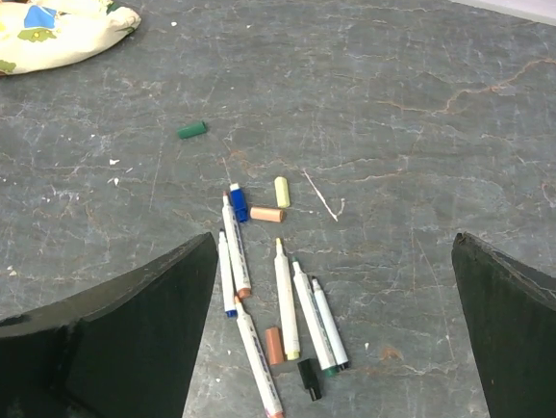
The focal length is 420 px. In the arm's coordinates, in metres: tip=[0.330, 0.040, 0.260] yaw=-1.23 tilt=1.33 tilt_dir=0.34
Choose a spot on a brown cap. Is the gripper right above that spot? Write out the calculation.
Brown cap: at (273, 332)
Going straight down, the gripper lands at: (342, 331)
Error right in the picture ≈ -0.061 m
Error up in the picture ≈ -0.002 m
Picture right, in the arm's axes = (cos(yaw), sin(yaw)) = (cos(-1.23), sin(-1.23)) = (0.334, -0.942)
Picture up, in the arm's axes = (-sin(yaw), cos(yaw)) = (0.942, 0.334)
Move = error right * picture right + error up * picture up = -0.061 * (0.334, -0.942) + (-0.002) * (0.942, 0.334) = (-0.022, 0.057) m
New position = tip + move = (0.330, 0.040) + (-0.022, 0.057) = (0.308, 0.097) m
Length of the move = sqrt((-0.022)^2 + 0.057^2) = 0.061 m
Lined up (within 0.02 m)? 0.061 >= 0.02, so no
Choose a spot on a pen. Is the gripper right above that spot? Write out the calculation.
Pen: at (231, 226)
Going straight down, the gripper lands at: (342, 331)
Error right in the picture ≈ -0.109 m
Error up in the picture ≈ 0.098 m
Picture right, in the arm's axes = (cos(yaw), sin(yaw)) = (cos(-1.23), sin(-1.23)) = (0.334, -0.942)
Picture up, in the arm's axes = (-sin(yaw), cos(yaw)) = (0.942, 0.334)
Move = error right * picture right + error up * picture up = -0.109 * (0.334, -0.942) + 0.098 * (0.942, 0.334) = (0.056, 0.135) m
New position = tip + move = (0.330, 0.040) + (0.056, 0.135) = (0.386, 0.175) m
Length of the move = sqrt(0.056^2 + 0.135^2) = 0.146 m
Lined up (within 0.02 m)? 0.146 >= 0.02, so no
